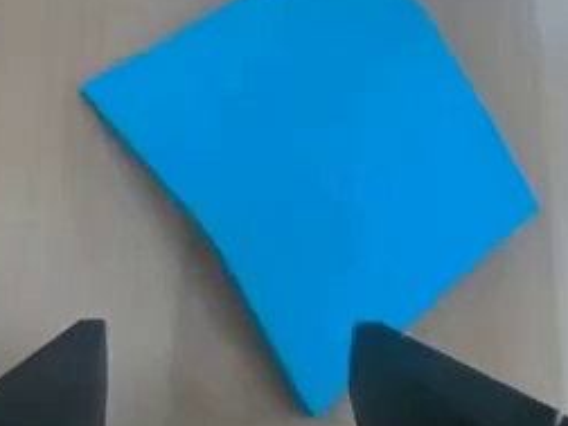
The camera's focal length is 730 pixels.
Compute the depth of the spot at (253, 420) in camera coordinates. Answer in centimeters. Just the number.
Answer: 13.4
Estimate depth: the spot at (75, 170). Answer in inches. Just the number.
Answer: 5.1
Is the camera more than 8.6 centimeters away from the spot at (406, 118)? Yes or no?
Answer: Yes
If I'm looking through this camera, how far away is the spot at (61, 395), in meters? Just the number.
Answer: 0.086
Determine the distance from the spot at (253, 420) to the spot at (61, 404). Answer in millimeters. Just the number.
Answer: 55
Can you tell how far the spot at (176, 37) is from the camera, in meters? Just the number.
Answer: 0.147
